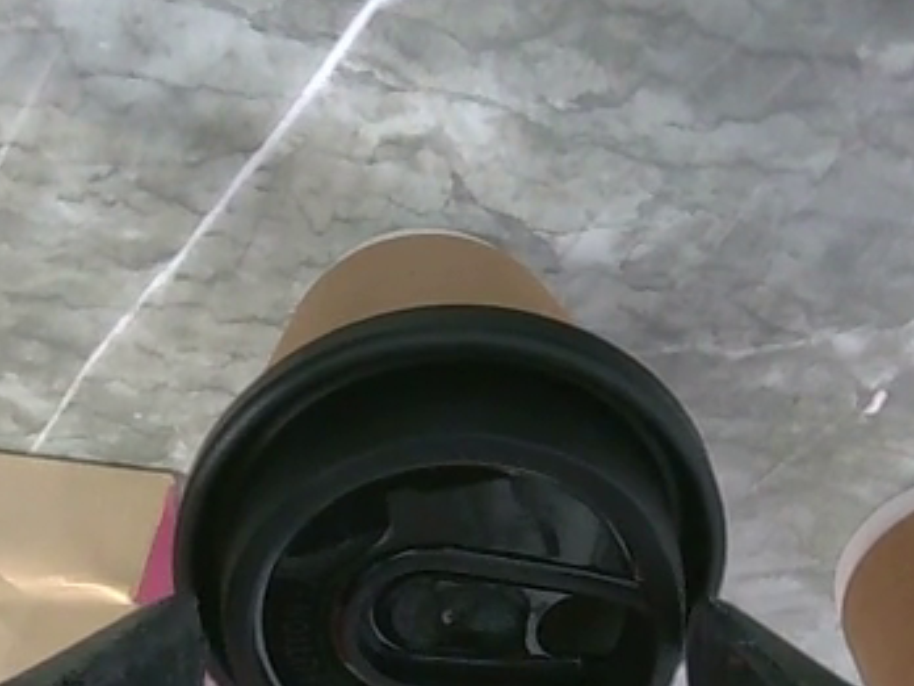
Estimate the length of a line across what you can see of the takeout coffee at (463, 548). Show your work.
Physical size ≈ 7.8 cm
Edges: (185, 548), (723, 548)
Apparent size = 723 - 185 = 538 px
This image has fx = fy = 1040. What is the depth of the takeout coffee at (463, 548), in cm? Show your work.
Distance from the camera = focal length * physical size / apparent size = 1040 * 7.8 / 538 = 15.1 cm
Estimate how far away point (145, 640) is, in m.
0.127
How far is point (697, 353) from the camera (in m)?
0.253
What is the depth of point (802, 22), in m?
0.215
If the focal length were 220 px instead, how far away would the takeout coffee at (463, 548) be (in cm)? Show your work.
Distance from the camera = focal length * physical size / apparent size = 220 * 7.8 / 538 = 3.2 cm
